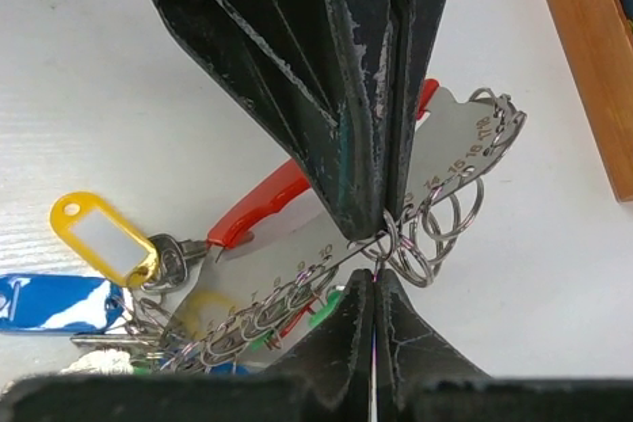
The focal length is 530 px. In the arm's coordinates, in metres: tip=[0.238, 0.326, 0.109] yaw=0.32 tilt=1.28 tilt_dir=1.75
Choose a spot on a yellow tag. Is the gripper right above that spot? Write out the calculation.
Yellow tag: at (86, 223)
Going straight down, the gripper lands at: (283, 330)
Offset right in the picture ≈ -0.085 m
Offset up in the picture ≈ 0.038 m
Picture right, in the arm's axes = (cos(yaw), sin(yaw)) = (cos(0.32), sin(0.32)) = (0.949, 0.315)
Picture up, in the arm's axes = (-sin(yaw), cos(yaw)) = (-0.315, 0.949)
Move = offset right * picture right + offset up * picture up = -0.085 * (0.949, 0.315) + 0.038 * (-0.315, 0.949) = (-0.093, 0.009) m
Goal = tip + move = (0.238, 0.326) + (-0.093, 0.009) = (0.145, 0.335) m
Length of the move = sqrt((-0.093)^2 + 0.009^2) = 0.093 m
Lined up (within 0.02 m)? 0.093 >= 0.02, so no
